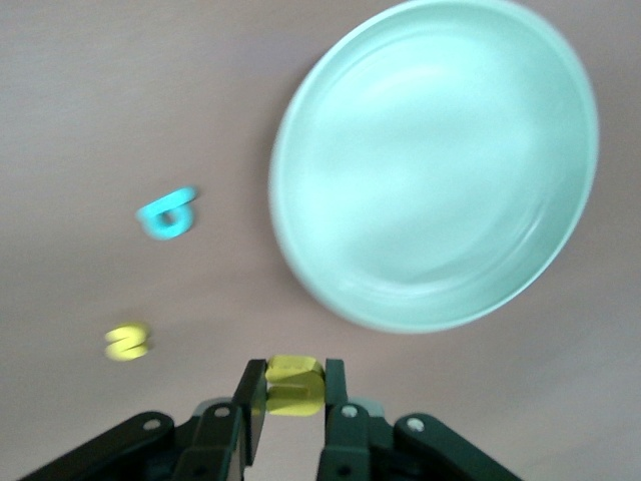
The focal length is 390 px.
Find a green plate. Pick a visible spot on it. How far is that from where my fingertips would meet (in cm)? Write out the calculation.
Where the fingertips would meet: at (297, 383), depth ≈ 16.4 cm
Green plate: at (440, 161), depth ≈ 24.8 cm
Ahead = object depth − fingertip depth = 24.8 − 16.4 = 8.4 cm
Right of the fingertips ≈ 8.6 cm
Down from the fingertips ≈ -11.1 cm
Total distance = √(ahead² + right² + down²) = √(8.4² + 8.6² + (-11.1)²) = 16.4 cm
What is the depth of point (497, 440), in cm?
34.7
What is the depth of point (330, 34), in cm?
21.8
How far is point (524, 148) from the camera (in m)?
0.25
